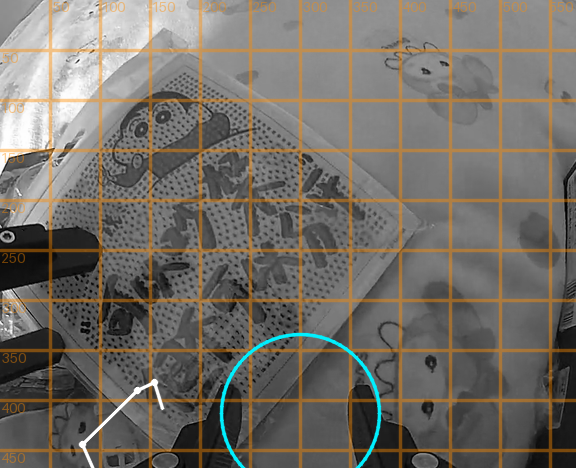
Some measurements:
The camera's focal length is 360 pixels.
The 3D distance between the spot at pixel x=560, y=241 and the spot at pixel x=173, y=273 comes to 0.202 meters.
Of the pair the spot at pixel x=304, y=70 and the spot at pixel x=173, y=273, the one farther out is the spot at pixel x=304, y=70.
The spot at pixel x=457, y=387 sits 0.136 meters from the camera.
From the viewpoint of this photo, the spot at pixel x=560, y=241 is 0.154 meters away.
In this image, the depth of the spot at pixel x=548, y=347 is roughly 0.135 meters.
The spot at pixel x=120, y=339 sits 0.147 meters from the camera.
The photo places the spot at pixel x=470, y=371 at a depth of 0.138 meters.
